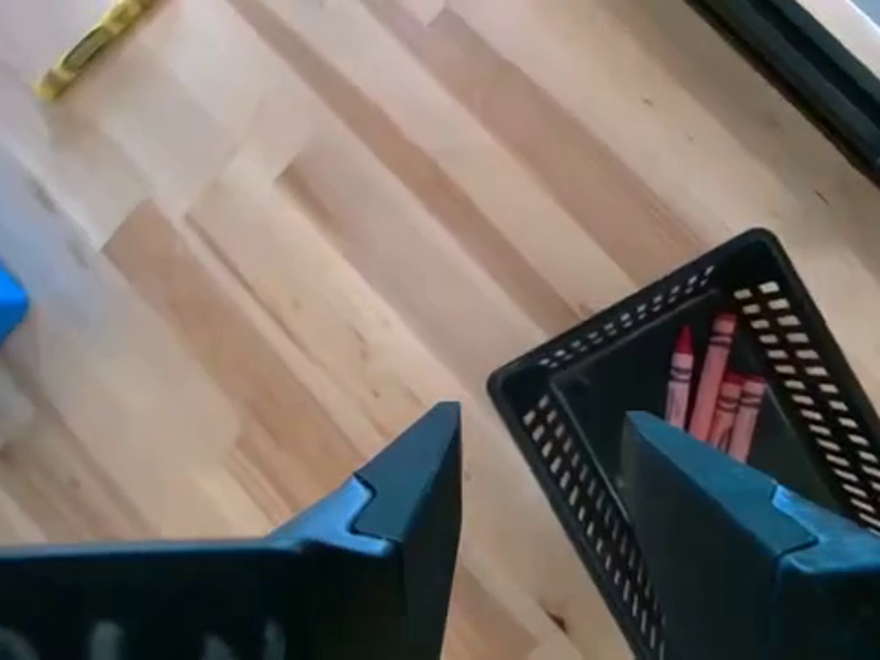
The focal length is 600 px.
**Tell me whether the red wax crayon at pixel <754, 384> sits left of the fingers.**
no

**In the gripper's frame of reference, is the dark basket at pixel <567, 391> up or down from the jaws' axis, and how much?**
In the gripper's frame, the vertical correction needed to align with the dark basket at pixel <567, 391> is 6.3cm down.

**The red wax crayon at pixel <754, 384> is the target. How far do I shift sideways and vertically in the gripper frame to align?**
To line the gripper up with the red wax crayon at pixel <754, 384> in its own frame, it should move 9.6cm right and 5.3cm down.

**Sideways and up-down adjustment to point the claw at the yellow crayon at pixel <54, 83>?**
Move 23.4cm left and 6.8cm up to align with the yellow crayon at pixel <54, 83>.

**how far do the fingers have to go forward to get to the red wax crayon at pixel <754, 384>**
Approx. 13.0cm.

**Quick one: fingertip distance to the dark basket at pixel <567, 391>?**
15.7cm, roughly.

